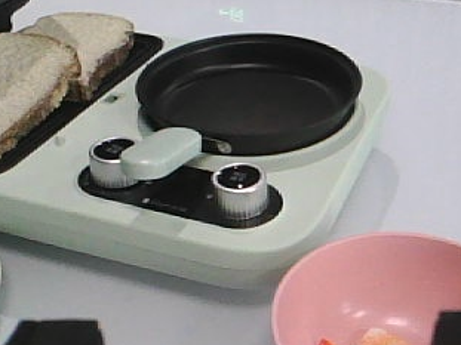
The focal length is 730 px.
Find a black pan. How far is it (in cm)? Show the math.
Pixel: (263, 94)
Edge pixels: (137, 94), (356, 94)
Apparent size = 356 - 137 = 219 px
Actual size: about 15.7 cm
Distance from the camera = focal length * actual size / apparent size = 730 * 15.7 / 219 = 52.3 cm
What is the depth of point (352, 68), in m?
0.544
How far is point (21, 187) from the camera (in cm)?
45.7
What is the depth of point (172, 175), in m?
0.457
